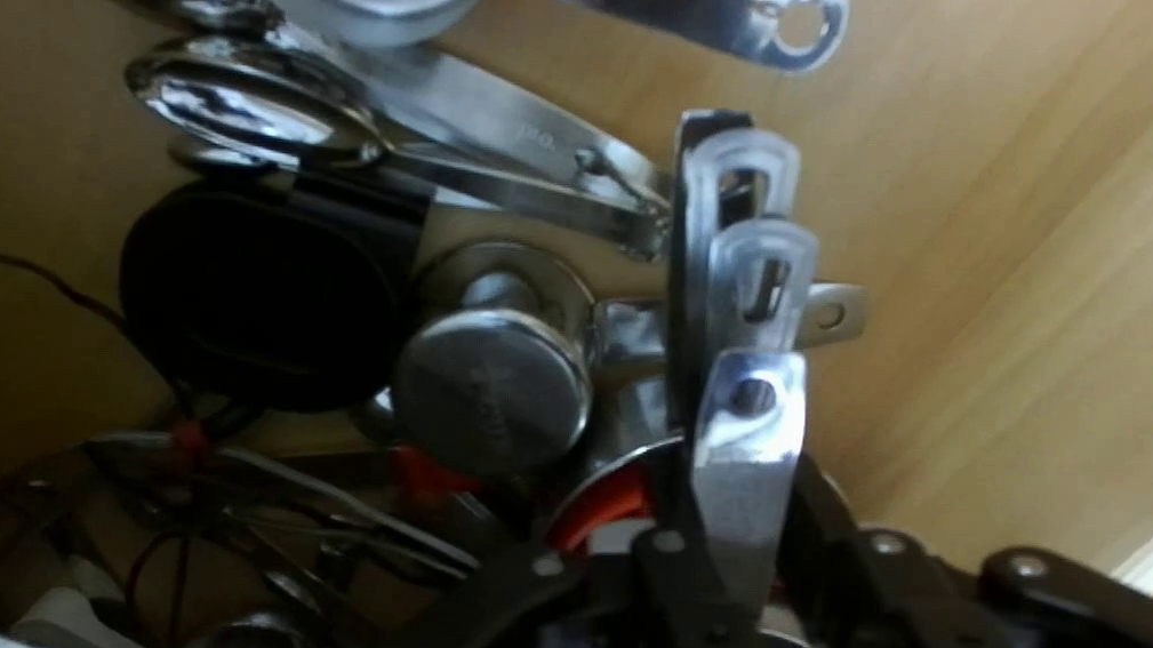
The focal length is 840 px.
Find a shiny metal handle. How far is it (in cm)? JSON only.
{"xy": [749, 418], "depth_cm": 15.7}
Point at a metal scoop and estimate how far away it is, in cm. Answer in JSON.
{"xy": [251, 110], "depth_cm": 17.2}
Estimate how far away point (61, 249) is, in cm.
20.0
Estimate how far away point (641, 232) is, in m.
0.19
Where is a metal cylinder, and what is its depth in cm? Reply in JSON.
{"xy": [491, 389], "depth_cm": 18.8}
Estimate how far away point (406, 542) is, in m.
0.23
